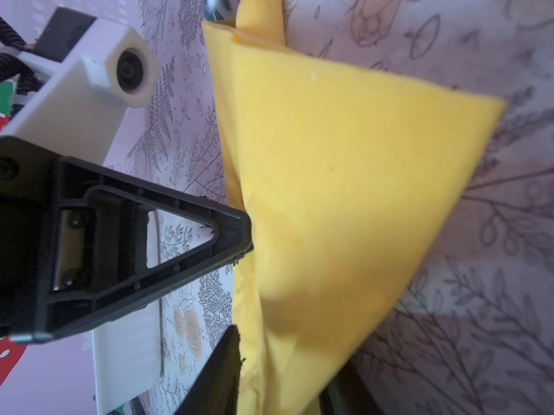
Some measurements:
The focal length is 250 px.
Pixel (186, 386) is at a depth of 0.244m.
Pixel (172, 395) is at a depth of 0.286m.
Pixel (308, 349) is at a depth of 0.082m.
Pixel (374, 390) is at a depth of 0.084m.
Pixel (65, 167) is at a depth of 0.101m.
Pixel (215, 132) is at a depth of 0.161m.
